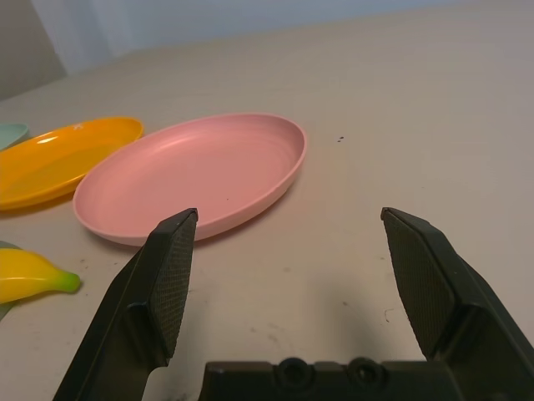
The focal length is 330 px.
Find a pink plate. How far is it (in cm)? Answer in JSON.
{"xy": [195, 176], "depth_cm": 29.4}
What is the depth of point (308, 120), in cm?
35.8
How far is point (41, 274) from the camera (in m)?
0.203
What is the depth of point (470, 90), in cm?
34.2
